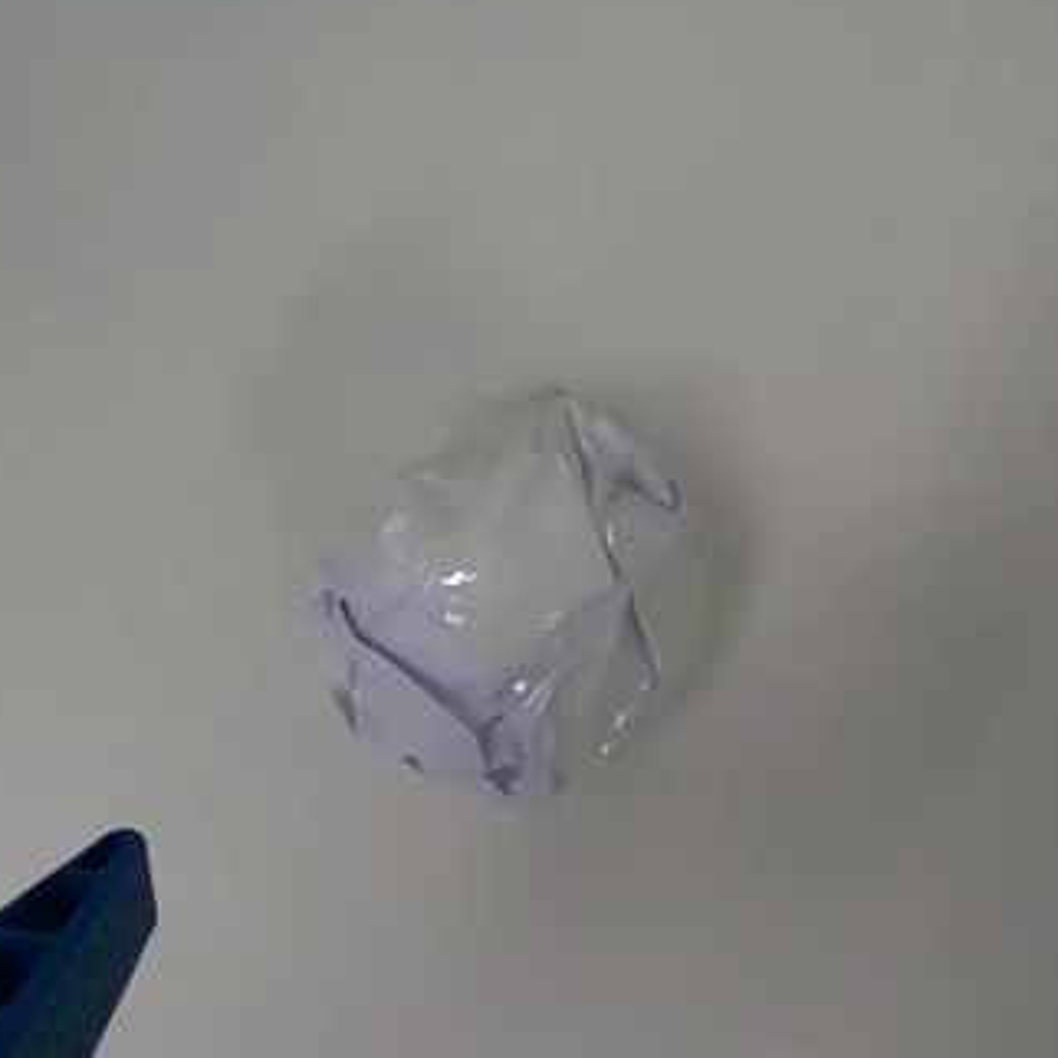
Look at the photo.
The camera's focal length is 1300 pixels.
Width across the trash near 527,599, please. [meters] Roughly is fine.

Approximately 0.06 m

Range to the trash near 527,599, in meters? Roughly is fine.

Approximately 0.24 m

